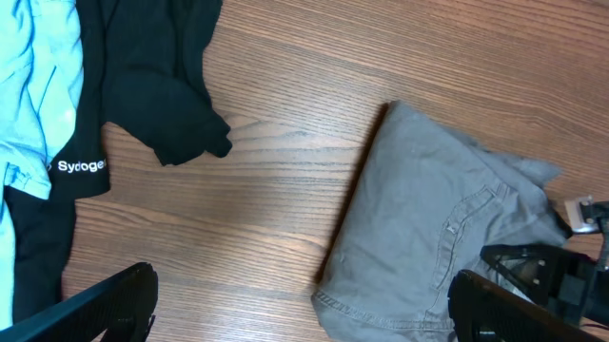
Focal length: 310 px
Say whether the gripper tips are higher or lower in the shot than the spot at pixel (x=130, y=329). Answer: Higher
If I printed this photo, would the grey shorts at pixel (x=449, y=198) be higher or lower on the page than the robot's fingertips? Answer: Higher
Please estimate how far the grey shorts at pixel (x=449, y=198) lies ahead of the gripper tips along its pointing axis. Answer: About 0.249m
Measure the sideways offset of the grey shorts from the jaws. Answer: Right 0.173m
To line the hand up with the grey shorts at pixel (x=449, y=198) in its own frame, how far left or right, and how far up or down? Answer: Right 0.173m; down 0.119m
